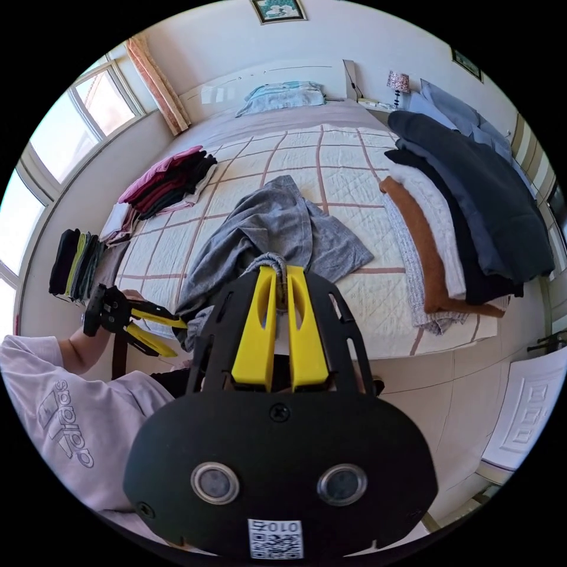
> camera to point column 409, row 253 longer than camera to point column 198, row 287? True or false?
false
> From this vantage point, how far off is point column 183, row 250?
about 523 mm
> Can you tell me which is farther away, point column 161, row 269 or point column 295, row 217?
point column 161, row 269
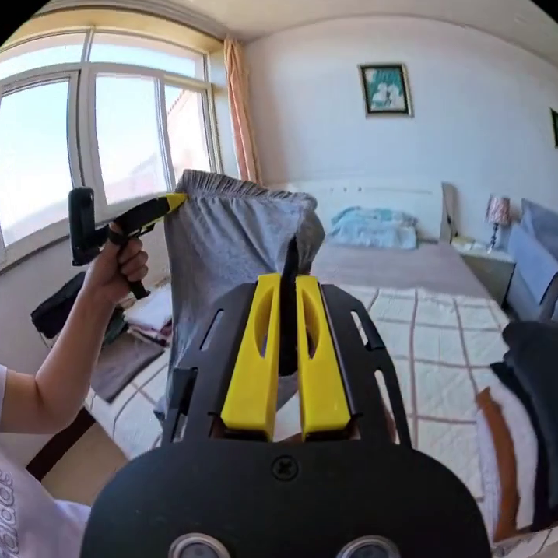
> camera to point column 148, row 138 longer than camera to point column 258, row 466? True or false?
true
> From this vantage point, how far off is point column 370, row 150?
about 2180 mm
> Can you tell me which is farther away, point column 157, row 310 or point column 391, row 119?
point column 391, row 119
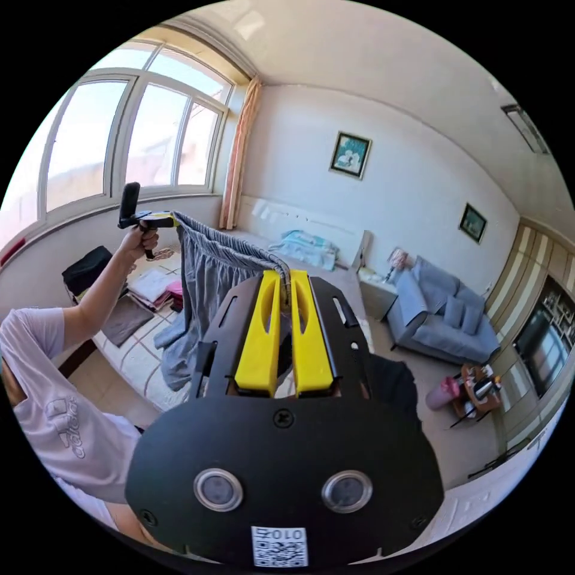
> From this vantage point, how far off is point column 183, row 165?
about 1674 mm
